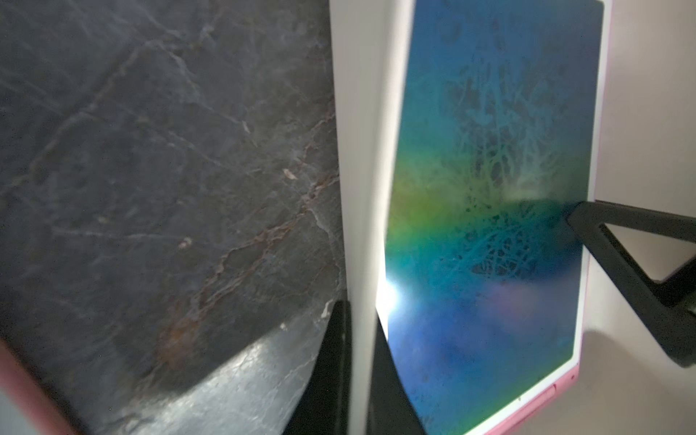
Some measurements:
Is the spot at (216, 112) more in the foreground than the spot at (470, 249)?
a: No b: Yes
b
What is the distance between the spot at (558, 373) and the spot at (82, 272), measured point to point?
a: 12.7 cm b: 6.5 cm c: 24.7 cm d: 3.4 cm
c
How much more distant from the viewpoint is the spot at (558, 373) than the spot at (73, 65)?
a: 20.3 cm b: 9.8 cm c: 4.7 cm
b
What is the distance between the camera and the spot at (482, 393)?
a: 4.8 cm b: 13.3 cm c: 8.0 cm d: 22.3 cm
b
